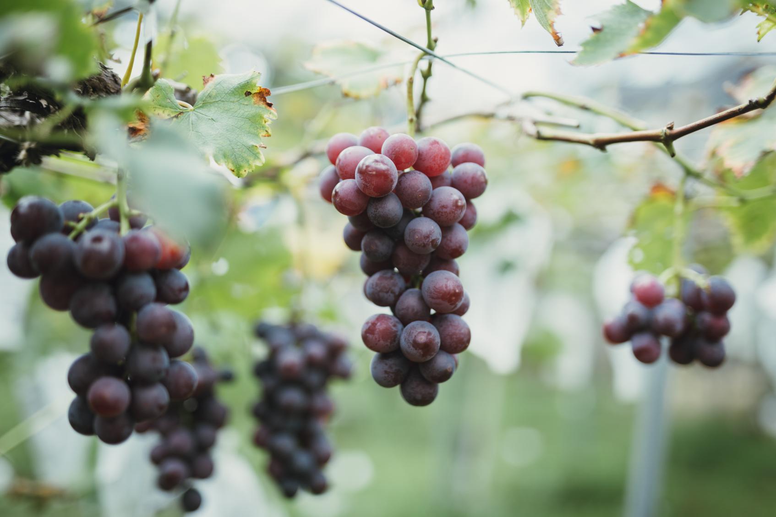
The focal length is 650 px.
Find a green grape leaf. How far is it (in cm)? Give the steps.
Position in the image: (221, 118)
Opposite edges: (148, 90), (269, 135)
Size in pixels = √((269 − 148)² + (135 − 90)²) = 129 px
Real size ≈ 7.1 cm
Depth = focal length × real size ÷ size in pixels = 650 × 7.1 ÷ 129 = 35.8 cm
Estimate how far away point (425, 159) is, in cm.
33.9
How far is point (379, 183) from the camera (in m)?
0.312
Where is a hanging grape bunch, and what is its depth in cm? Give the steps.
Position in the image: (408, 248)
Opposite edges: (396, 134), (427, 405)
Size in pixels = √((427 − 396)² + (405 − 134)²) = 273 px
Real size ≈ 14.1 cm
Depth = focal length × real size ÷ size in pixels = 650 × 14.1 ÷ 273 = 33.6 cm
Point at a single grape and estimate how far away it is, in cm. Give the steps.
Position in the image: (35, 218)
Opposite edges: (11, 226), (61, 210)
Size in pixels = √((61 − 11)² + (226 − 210)²) = 52 px
Real size ≈ 2.4 cm
Depth = focal length × real size ÷ size in pixels = 650 × 2.4 ÷ 52 = 30.0 cm
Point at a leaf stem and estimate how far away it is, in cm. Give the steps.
Position in the image: (133, 53)
Opposite edges: (122, 87), (142, 13)
Size in pixels = √((142 − 122)² + (87 − 13)²) = 77 px
Real size ≈ 4.3 cm
Depth = focal length × real size ÷ size in pixels = 650 × 4.3 ÷ 77 = 36.3 cm
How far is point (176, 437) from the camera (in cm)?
45.3
